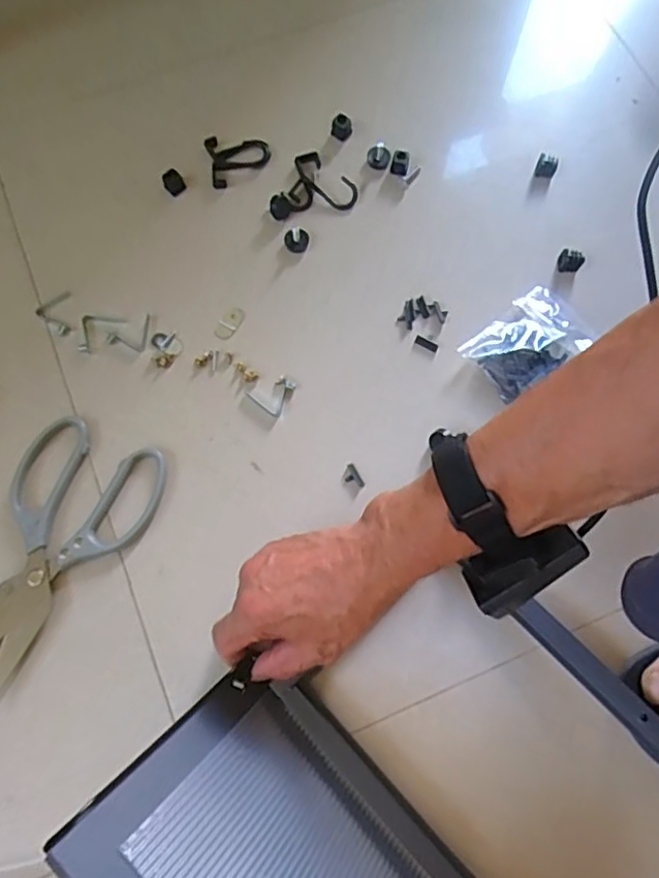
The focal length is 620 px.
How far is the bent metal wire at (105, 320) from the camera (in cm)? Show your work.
Edges: (80, 321), (126, 321)
True size ≈ 3.7 cm
Size in pixels = 126 − 80 = 46 px
Depth = focal length × true size / size in pixels = 620 × 3.7 / 46 = 49.9 cm
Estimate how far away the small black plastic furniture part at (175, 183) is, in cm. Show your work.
Edges: (165, 171), (182, 193)
True size ≈ 2.5 cm
Size in pixels = √((182 − 165)² + (193 − 171)²) = 28 px
Depth = focal length × true size / size in pixels = 620 × 2.5 / 28 = 55.4 cm
